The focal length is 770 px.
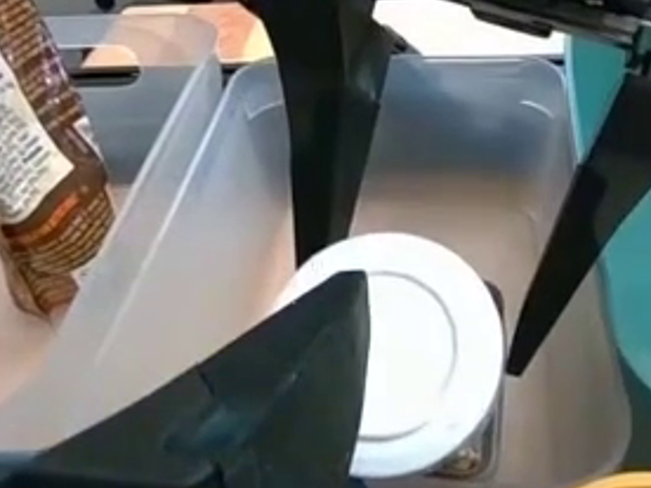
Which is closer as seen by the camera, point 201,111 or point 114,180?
point 201,111

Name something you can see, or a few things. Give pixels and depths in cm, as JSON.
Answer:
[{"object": "brown packet", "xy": [5, 142], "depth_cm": 26.4}]

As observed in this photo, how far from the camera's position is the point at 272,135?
319 mm

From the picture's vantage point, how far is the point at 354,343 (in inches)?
3.84

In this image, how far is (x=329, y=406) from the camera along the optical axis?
0.286 feet

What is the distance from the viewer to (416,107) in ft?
1.057

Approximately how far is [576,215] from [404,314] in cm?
4.7

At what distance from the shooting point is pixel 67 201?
28.5cm

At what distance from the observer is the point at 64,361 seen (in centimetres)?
19.1

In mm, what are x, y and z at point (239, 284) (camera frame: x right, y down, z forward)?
(-29, 14, 287)

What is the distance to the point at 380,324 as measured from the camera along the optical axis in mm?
142

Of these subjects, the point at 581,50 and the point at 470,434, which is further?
the point at 581,50

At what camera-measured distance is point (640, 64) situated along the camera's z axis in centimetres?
14.4

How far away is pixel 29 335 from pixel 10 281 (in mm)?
23

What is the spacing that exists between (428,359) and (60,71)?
20.4cm

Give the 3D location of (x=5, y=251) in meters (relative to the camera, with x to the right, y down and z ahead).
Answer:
(-0.105, 0.002, 0.280)

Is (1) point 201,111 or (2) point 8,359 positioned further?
(2) point 8,359

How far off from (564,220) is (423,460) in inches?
2.39
